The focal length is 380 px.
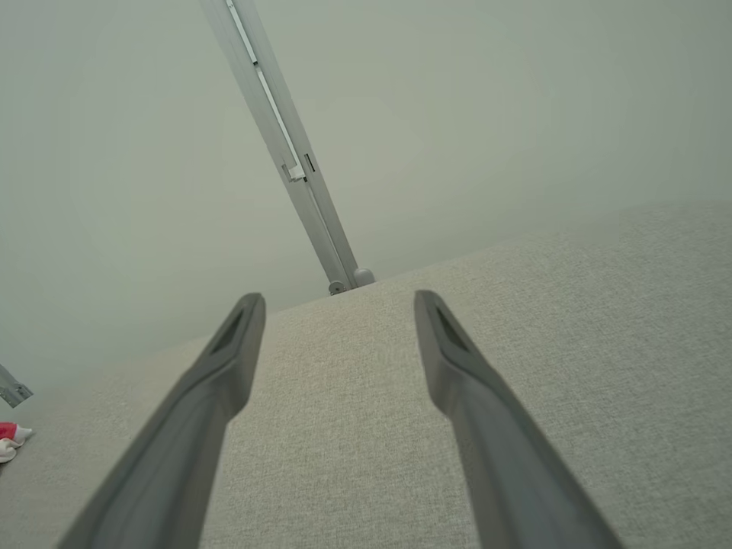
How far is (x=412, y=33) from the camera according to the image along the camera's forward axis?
0.605 m

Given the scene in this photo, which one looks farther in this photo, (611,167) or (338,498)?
(611,167)

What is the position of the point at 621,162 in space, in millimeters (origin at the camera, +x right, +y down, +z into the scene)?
(449, -199, 702)

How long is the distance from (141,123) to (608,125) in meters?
0.824

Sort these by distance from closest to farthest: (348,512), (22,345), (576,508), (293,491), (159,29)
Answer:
1. (576,508)
2. (348,512)
3. (293,491)
4. (159,29)
5. (22,345)

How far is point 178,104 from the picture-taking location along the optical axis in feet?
2.089

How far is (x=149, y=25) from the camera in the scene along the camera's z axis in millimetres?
578

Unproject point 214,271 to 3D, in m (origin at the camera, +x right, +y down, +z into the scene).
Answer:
(-0.329, -0.007, 0.794)

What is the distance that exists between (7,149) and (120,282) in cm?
34.1

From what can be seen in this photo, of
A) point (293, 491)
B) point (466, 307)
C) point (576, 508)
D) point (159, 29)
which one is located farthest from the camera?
point (159, 29)

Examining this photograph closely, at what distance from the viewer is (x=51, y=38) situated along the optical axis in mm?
578

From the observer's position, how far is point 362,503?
9.49 inches

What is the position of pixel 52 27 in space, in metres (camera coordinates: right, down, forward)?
(-0.535, -0.425, 0.571)

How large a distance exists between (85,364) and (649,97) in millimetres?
1343

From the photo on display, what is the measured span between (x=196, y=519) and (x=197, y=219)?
2.500 feet

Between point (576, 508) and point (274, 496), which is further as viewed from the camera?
point (274, 496)

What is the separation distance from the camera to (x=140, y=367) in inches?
19.59

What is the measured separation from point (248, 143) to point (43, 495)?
58.2 cm

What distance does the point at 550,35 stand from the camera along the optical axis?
609mm

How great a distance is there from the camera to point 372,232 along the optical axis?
0.770 metres

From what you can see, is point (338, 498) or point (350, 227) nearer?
point (338, 498)

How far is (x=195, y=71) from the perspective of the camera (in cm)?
61.4

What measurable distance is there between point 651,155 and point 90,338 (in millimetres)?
1265
